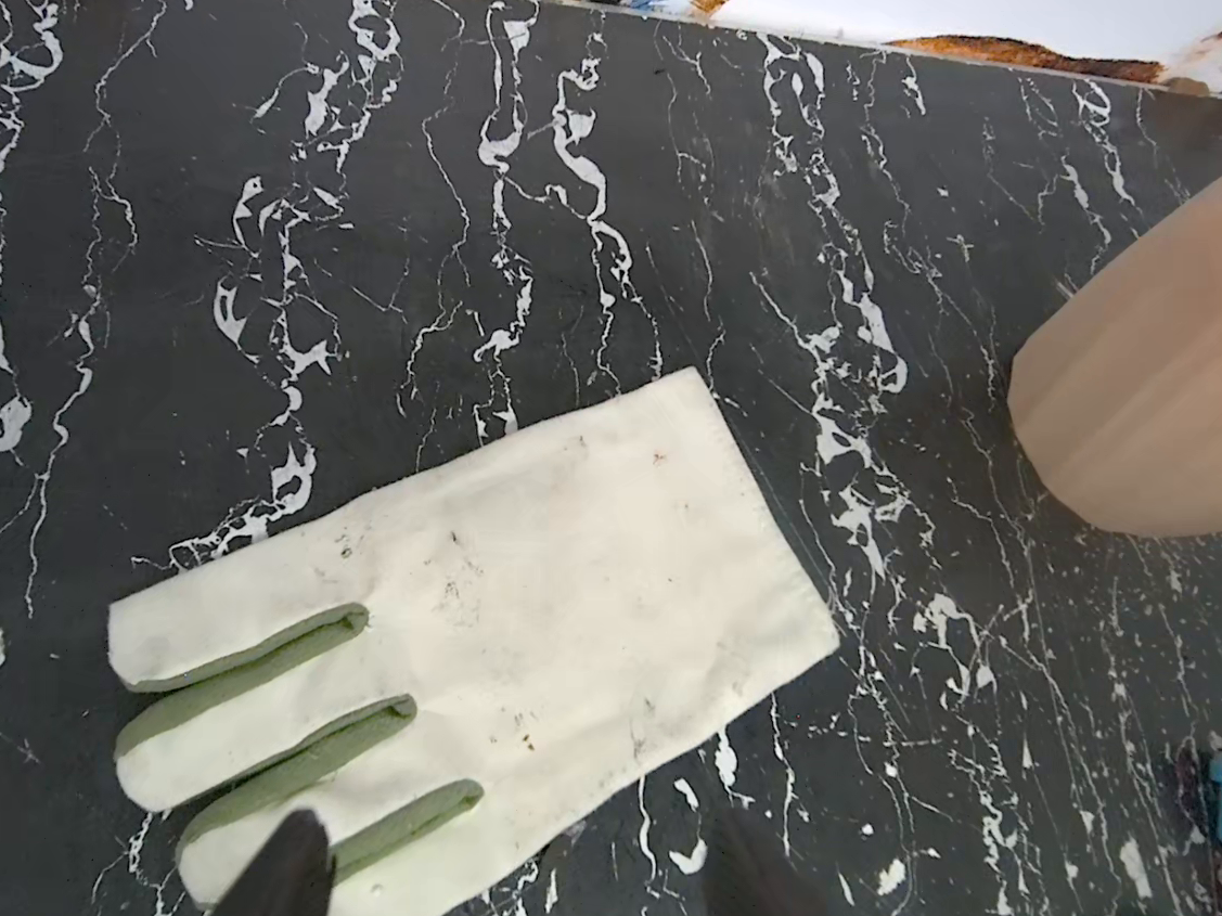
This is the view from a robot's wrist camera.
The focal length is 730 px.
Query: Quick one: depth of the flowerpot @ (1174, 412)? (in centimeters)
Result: 27.7 cm.
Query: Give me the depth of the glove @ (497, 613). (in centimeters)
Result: 27.5 cm.
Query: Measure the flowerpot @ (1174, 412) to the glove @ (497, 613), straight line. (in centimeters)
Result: 26.9 cm.
